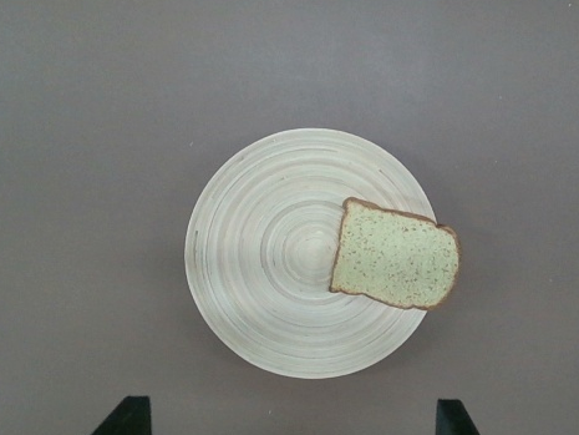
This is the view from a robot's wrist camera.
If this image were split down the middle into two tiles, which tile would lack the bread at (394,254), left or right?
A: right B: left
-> B
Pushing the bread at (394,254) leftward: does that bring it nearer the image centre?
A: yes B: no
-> A
